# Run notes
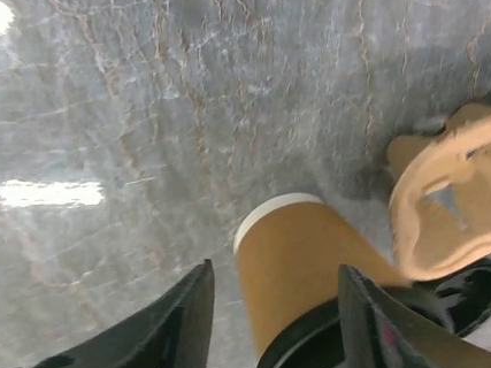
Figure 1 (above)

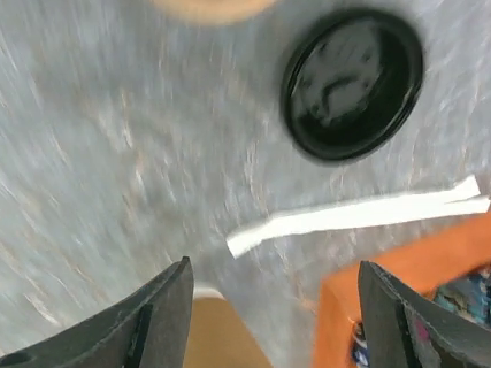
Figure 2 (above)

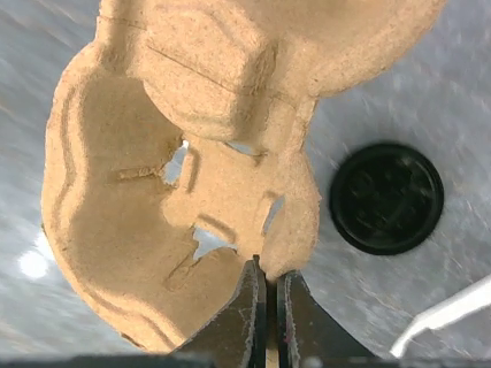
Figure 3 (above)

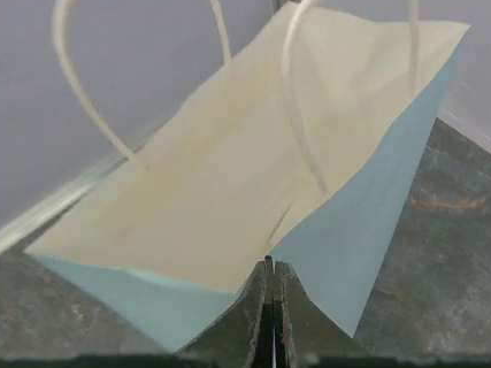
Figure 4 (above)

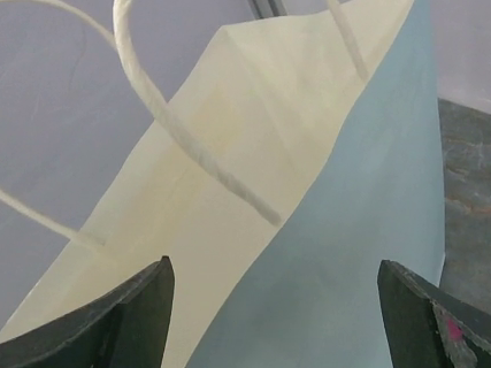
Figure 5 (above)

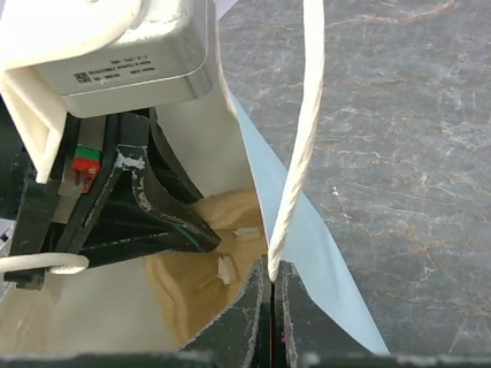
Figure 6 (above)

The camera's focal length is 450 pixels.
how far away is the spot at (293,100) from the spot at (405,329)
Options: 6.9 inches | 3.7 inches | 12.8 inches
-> 12.8 inches
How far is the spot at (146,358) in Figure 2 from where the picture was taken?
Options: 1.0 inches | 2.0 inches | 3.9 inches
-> 3.9 inches
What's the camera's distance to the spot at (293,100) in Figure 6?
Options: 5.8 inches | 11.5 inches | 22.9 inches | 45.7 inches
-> 22.9 inches
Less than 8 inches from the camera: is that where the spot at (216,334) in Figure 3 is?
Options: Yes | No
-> Yes
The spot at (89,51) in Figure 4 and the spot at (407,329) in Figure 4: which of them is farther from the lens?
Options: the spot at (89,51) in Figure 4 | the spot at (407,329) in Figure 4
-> the spot at (89,51) in Figure 4
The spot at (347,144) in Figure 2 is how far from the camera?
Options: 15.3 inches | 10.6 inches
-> 10.6 inches
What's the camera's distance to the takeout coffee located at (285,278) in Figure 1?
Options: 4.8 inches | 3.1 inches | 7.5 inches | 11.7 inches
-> 7.5 inches
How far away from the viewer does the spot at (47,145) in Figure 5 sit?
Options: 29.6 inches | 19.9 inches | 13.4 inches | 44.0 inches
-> 19.9 inches
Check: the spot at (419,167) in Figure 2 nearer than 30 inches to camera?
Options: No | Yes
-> Yes
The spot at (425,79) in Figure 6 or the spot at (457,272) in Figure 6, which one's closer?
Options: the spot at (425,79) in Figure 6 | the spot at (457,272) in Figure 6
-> the spot at (457,272) in Figure 6
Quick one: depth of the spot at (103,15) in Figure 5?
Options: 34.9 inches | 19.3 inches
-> 19.3 inches
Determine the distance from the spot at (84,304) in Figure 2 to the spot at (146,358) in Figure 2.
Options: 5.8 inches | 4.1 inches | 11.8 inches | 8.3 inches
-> 8.3 inches
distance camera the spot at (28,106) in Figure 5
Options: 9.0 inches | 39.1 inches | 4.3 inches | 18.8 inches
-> 18.8 inches
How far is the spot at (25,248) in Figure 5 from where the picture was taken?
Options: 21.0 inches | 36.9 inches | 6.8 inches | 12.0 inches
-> 21.0 inches
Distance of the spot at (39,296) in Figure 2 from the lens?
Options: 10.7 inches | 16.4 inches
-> 10.7 inches
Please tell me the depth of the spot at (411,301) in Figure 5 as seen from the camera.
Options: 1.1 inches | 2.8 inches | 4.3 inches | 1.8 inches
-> 4.3 inches
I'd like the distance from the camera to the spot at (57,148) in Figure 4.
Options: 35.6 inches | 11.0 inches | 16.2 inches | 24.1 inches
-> 24.1 inches
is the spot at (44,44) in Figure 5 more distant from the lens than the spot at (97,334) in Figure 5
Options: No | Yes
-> Yes
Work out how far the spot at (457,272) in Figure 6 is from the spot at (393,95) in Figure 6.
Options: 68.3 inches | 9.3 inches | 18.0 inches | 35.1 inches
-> 9.3 inches
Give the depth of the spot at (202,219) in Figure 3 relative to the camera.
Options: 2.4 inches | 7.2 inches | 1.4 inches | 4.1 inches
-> 7.2 inches
